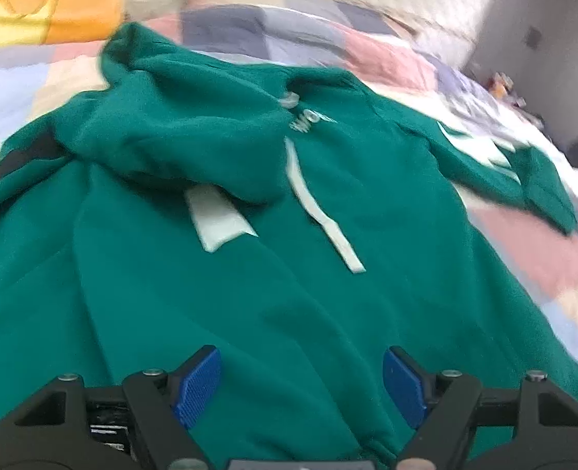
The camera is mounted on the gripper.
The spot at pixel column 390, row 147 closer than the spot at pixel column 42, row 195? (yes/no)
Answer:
no
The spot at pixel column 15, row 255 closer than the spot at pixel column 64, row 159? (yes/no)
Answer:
yes
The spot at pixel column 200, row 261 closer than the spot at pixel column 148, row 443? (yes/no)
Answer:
no
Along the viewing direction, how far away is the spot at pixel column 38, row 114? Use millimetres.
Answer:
414 mm or so.
